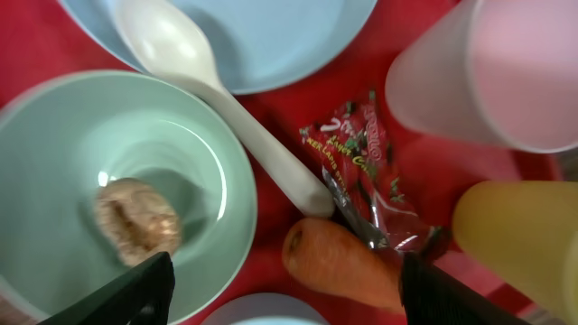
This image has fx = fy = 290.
To widen the gap between the carrot and the pink cup by moving only the carrot, should it be shoved right or left in the image?
A: left
B: right
A
Would swinging the camera left bring the pink cup closer to the middle of the image?
A: no
B: yes
A
